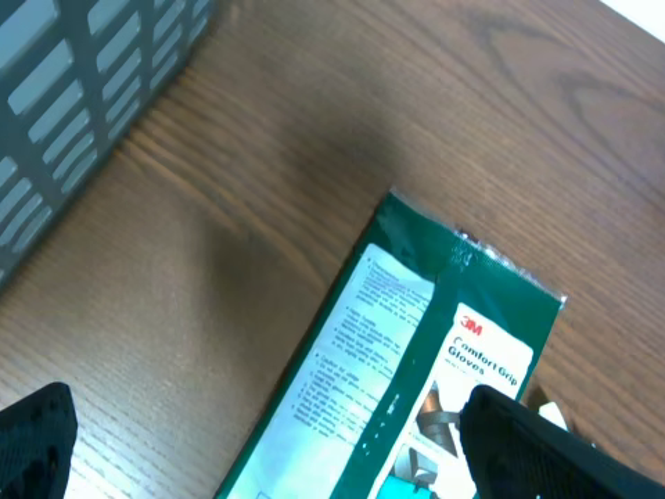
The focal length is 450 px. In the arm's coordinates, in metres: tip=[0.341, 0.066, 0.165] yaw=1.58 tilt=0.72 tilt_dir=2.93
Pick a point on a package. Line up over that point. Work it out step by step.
Package: at (431, 326)
Spot straight below the gripper: (206, 380)
Error right in the picture ~ 0.137 m
Error up in the picture ~ 0.033 m
Picture right, in the arm's axes = (cos(yaw), sin(yaw)) = (cos(1.58), sin(1.58)) = (-0.009, 1.000)
Picture up, in the arm's axes = (-sin(yaw), cos(yaw)) = (-1.000, -0.009)
Move = error right * picture right + error up * picture up = 0.137 * (-0.009, 1.000) + 0.033 * (-1.000, -0.009) = (-0.034, 0.137) m
Target = tip + move = (0.341, 0.066) + (-0.034, 0.137) = (0.307, 0.203) m
Length of the move = sqrt((-0.034)**2 + 0.137**2) = 0.141 m
Lined up to begin with (within 0.02 m)? 0.141 >= 0.02, so no
